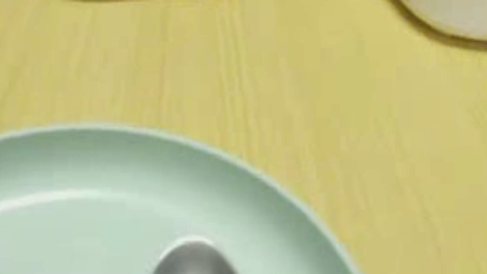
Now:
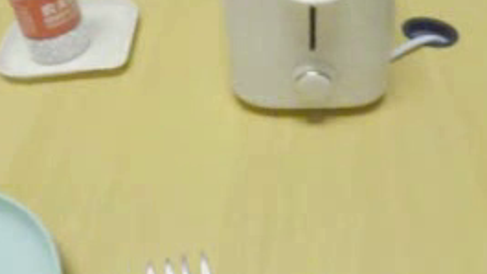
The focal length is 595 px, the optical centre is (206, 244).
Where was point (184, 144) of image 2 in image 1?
[387, 75]
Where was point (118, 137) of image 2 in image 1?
[286, 63]
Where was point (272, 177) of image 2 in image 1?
out of view
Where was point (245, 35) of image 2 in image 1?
out of view
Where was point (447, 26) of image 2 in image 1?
out of view
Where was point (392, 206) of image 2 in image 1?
out of view
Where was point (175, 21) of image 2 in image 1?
out of view
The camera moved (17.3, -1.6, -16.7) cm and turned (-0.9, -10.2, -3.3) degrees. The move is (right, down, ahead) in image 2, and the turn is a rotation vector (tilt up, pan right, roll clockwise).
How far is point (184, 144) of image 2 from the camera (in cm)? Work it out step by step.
Same point in image 1: (387, 75)
Lens distortion: too large to triangulate
Depth by eye: about 44.4 cm
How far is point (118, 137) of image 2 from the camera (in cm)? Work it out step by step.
Same point in image 1: (286, 63)
Lens distortion: too large to triangulate
Depth by eye: about 45.8 cm
